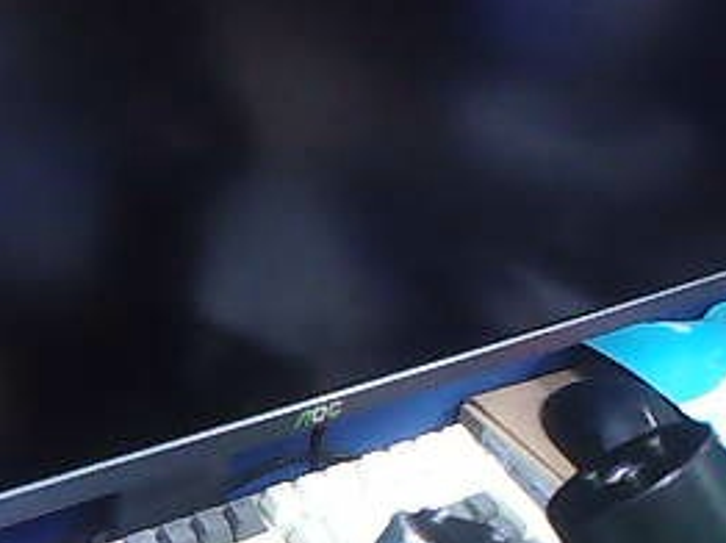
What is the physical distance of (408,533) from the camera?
1.642ft

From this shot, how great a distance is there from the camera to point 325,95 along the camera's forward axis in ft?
1.411

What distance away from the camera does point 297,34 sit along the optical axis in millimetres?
410

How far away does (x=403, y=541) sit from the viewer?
50.0 cm

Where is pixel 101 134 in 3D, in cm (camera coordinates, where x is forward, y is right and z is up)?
(38.2, -7.8, 4.1)

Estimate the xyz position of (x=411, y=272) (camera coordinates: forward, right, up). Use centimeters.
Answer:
(50.4, 1.9, -0.1)

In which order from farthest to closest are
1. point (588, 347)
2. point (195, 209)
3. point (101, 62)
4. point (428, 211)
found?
point (588, 347) → point (428, 211) → point (195, 209) → point (101, 62)

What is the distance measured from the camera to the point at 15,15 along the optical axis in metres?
0.348

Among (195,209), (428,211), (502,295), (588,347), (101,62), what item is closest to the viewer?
(101,62)

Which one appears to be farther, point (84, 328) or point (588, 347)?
point (588, 347)

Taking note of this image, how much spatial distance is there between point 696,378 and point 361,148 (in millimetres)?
414

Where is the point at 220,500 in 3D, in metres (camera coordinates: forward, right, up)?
(0.648, -0.075, -0.119)

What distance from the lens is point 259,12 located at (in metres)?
0.397

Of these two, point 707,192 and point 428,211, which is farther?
point 707,192

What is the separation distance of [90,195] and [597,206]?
0.255m

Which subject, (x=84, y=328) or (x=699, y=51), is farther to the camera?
(x=699, y=51)

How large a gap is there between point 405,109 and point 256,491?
11.19 inches

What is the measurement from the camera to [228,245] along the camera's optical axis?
435 mm

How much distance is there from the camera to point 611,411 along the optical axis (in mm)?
763

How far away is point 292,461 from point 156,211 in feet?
1.003

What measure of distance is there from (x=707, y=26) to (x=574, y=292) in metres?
0.129

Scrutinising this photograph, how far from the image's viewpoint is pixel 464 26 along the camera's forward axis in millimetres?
456
